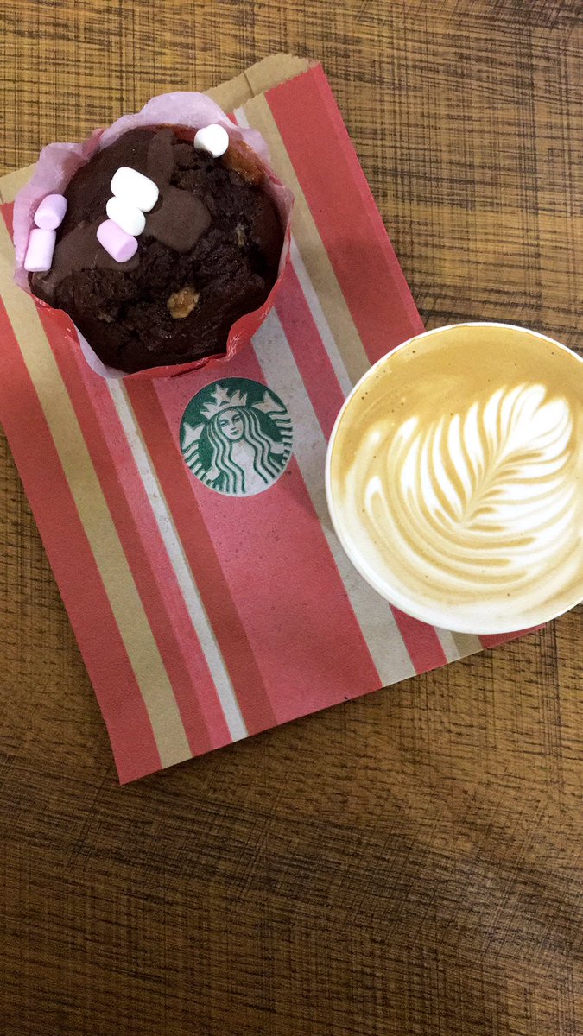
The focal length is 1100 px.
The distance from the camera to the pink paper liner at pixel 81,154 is 0.354m.
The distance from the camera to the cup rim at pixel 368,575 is 0.337m.
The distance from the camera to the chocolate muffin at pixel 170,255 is 0.329m.
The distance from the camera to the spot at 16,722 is 0.379m.
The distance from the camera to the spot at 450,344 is 0.332m.
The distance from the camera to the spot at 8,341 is 0.384m.
